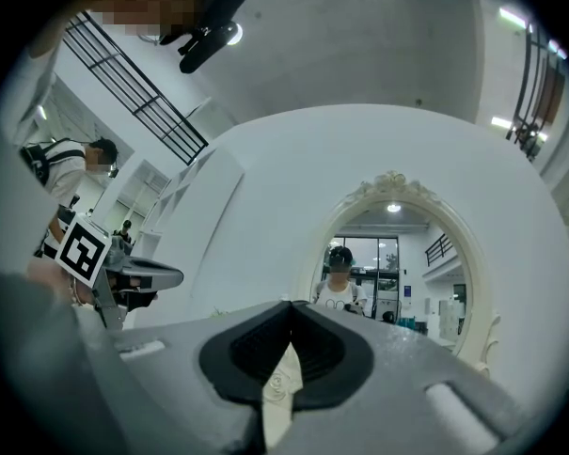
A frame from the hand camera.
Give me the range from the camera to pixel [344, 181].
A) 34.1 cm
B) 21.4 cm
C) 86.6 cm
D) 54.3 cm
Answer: D
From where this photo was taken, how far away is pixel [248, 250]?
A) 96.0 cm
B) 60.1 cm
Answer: B
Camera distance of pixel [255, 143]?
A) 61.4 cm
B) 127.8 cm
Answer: B
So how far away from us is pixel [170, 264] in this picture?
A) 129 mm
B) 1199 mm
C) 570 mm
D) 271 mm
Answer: C
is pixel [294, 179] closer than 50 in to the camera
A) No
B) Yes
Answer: B
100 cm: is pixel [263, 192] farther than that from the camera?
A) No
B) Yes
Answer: A
